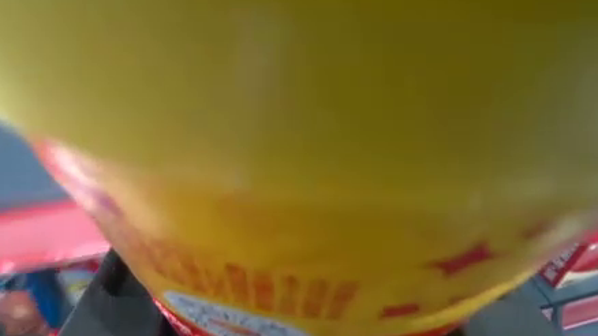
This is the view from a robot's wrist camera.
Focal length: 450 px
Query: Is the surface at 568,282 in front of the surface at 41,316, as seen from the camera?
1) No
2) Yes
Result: 1) No
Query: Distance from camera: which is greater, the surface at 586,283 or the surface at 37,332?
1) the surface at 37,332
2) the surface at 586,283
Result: 2) the surface at 586,283
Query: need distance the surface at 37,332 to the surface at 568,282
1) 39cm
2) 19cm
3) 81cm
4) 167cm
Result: 3) 81cm
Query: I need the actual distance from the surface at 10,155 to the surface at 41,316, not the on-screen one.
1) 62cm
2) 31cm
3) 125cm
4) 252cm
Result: 2) 31cm
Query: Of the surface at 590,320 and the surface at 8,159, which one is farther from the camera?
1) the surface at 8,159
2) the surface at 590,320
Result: 2) the surface at 590,320
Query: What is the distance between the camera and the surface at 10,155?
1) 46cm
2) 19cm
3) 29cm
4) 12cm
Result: 3) 29cm
